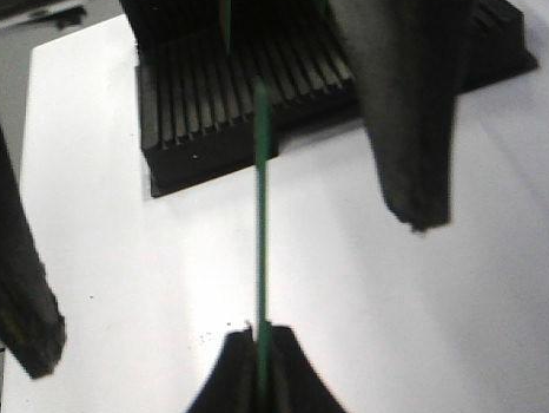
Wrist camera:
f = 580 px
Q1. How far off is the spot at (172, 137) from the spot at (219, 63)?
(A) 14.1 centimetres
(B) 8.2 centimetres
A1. B

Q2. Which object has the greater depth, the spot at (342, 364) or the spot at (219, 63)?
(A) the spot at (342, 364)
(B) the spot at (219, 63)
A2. B

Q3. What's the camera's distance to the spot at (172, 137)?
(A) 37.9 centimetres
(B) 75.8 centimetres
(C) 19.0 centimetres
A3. A

